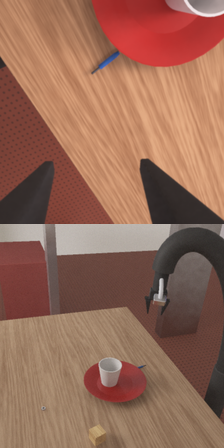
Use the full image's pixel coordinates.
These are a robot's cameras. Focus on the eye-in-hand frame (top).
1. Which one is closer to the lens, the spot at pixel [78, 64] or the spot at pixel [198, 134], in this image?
the spot at pixel [78, 64]
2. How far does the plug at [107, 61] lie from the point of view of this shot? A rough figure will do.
13 in
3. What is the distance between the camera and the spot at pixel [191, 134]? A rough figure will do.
16 in
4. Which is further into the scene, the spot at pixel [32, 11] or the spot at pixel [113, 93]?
the spot at pixel [113, 93]
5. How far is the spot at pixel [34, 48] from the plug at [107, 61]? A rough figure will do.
5 in
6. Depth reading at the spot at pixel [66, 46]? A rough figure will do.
12 in
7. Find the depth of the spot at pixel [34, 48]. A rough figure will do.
12 in
